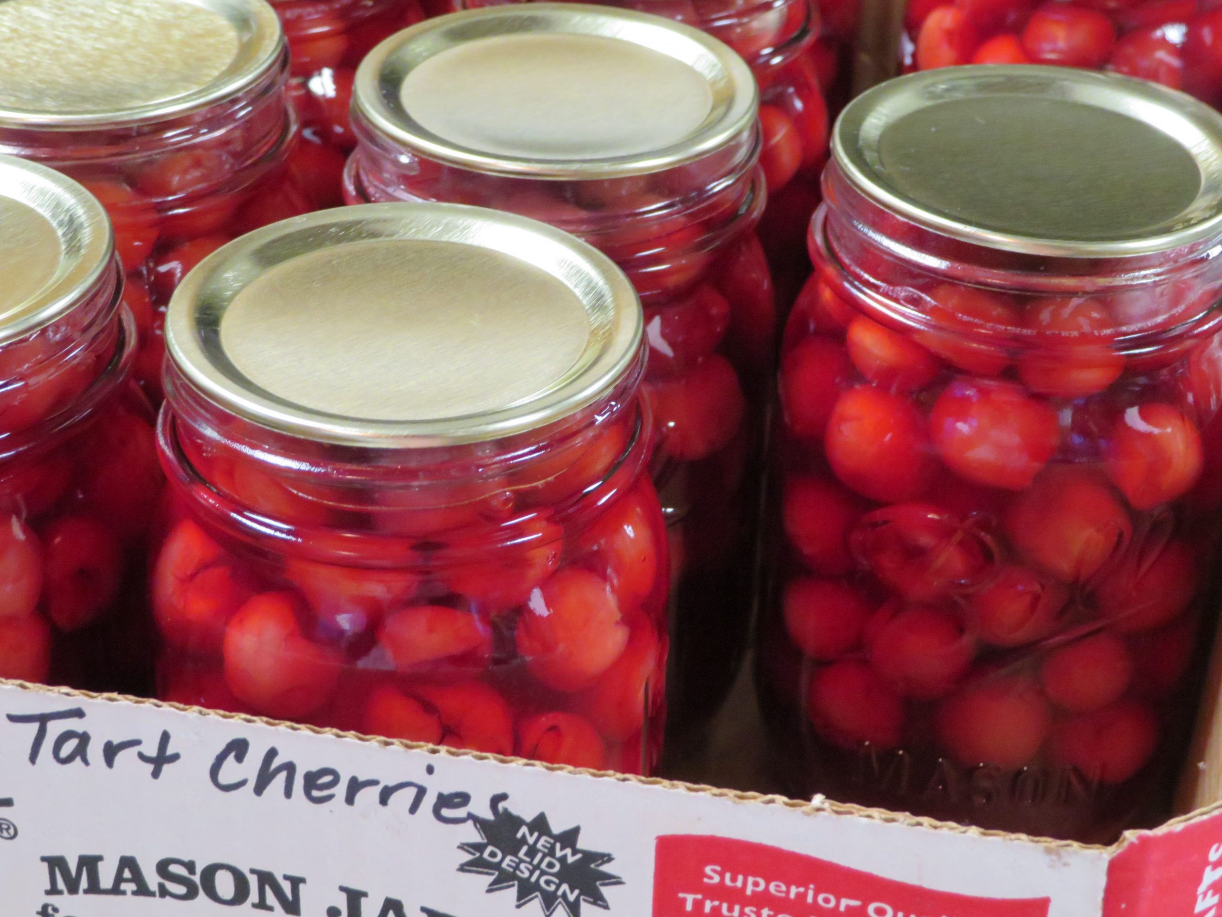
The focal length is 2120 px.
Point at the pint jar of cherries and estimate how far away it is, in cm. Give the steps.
Pixel: (416, 487)
Edge pixels: (279, 223), (577, 765)
Apparent size = √((577 − 279)² + (765 − 223)²) = 619 px
True size ≈ 8.9 cm
Distance = focal length × true size ÷ apparent size = 2120 × 8.9 ÷ 619 = 30.5 cm
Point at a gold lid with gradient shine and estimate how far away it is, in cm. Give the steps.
Pixel: (404, 324)
Edge pixels: (165, 328), (642, 324)
Apparent size = √((642 − 165)² + (328 − 324)²) = 477 px
True size ≈ 7.0 cm
Distance = focal length × true size ÷ apparent size = 2120 × 7.0 ÷ 477 = 31.1 cm
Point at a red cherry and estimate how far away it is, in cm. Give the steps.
Pixel: (352, 591)
Edge pixels: (285, 577), (415, 593)
Apparent size = √((415 − 285)² + (593 − 577)²) = 131 px
True size ≈ 1.8 cm
Distance = focal length × true size ÷ apparent size = 2120 × 1.8 ÷ 131 = 29.1 cm
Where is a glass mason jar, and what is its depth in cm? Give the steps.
Pixel: (648, 209)
Edge pixels: (511, 9), (741, 659)
Apparent size = √((741 − 511)² + (659 − 9)²) = 689 px
True size ≈ 11.9 cm
Distance = focal length × true size ÷ apparent size = 2120 × 11.9 ÷ 689 = 36.6 cm
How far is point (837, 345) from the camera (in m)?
0.355
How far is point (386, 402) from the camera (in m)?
0.295
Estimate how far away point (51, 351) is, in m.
0.308
